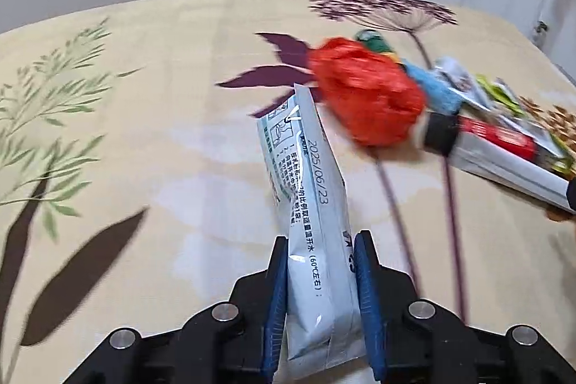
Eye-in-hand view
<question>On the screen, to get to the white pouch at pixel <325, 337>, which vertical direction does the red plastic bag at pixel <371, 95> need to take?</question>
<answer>down</answer>
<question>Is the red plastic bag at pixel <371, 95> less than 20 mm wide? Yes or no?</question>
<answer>no</answer>
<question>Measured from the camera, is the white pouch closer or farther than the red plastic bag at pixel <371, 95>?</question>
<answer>closer</answer>
